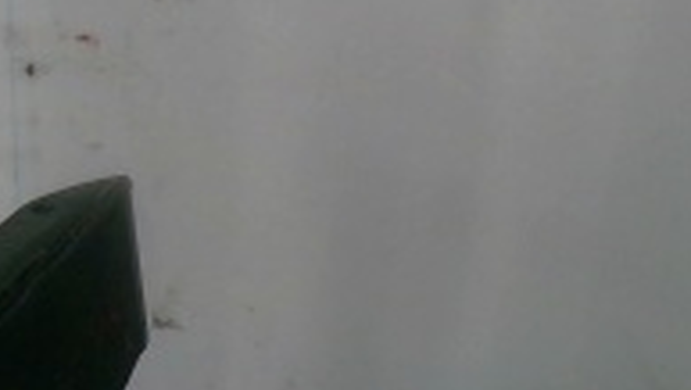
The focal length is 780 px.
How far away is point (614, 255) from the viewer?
0.210 metres

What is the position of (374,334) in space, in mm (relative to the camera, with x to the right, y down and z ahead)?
(8, 39, 220)

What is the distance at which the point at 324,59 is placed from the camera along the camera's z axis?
0.653 ft

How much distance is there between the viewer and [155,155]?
209 mm

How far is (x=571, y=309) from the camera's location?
0.215 m

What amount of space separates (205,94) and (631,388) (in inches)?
5.70

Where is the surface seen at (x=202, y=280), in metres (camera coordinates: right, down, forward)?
(-0.039, 0.024, 0.218)

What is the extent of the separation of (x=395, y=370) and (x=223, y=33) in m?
0.105

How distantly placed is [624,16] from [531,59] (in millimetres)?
26

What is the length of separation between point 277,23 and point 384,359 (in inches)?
3.86

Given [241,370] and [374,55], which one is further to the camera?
[241,370]

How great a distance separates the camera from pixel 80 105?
206mm

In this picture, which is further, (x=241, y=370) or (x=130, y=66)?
(x=241, y=370)

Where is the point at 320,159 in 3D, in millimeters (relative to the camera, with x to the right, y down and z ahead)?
(-6, -10, 207)

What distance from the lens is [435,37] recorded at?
7.71 inches

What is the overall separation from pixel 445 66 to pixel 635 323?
90 mm

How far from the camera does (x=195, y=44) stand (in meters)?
0.200

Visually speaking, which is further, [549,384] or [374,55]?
[549,384]

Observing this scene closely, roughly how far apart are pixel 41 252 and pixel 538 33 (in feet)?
0.485

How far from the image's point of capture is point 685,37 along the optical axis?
0.193 metres

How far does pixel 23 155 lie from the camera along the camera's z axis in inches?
8.30
